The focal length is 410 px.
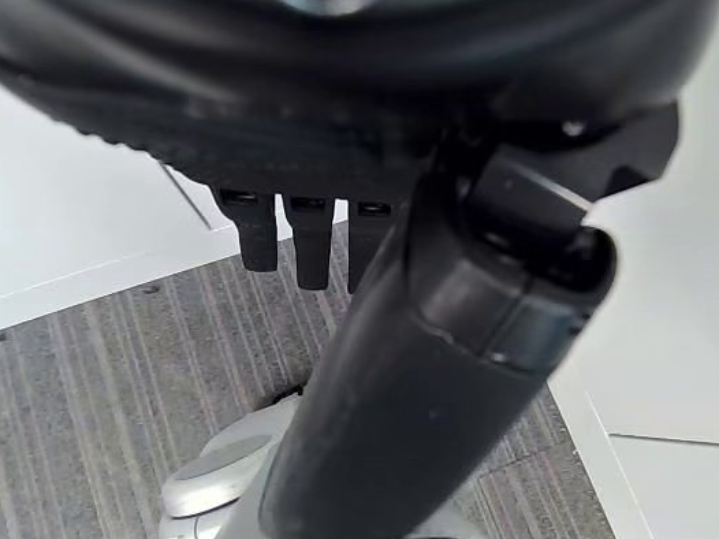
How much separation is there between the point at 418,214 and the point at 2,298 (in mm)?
700

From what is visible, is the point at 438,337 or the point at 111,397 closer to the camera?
the point at 438,337

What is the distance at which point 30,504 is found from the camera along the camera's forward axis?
566 mm

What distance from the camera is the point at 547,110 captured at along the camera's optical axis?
0.170 ft

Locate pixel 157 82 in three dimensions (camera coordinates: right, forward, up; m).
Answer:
(-0.023, 0.051, 0.021)

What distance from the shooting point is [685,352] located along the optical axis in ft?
1.281

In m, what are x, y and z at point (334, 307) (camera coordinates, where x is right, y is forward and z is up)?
(-0.039, 0.638, -0.059)

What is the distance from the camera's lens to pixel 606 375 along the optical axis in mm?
544

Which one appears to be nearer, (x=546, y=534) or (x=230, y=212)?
(x=230, y=212)

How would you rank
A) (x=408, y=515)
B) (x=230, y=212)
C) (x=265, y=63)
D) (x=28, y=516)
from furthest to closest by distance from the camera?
(x=28, y=516) → (x=230, y=212) → (x=408, y=515) → (x=265, y=63)

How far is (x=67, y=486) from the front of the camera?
1.875ft

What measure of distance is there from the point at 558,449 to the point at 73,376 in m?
0.714

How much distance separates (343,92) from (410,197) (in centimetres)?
1.8

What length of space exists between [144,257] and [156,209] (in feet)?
0.335

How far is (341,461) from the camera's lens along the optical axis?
68mm

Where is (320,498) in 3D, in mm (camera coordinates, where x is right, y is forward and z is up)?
(-7, 74, -42)

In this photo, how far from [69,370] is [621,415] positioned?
0.776m

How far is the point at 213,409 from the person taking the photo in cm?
60.0

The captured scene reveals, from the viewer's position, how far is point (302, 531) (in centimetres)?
7.9

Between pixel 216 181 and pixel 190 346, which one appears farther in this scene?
pixel 190 346

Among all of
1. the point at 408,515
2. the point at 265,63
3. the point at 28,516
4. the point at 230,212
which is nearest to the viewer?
the point at 265,63

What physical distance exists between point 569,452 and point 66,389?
0.736 m

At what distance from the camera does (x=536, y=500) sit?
577mm
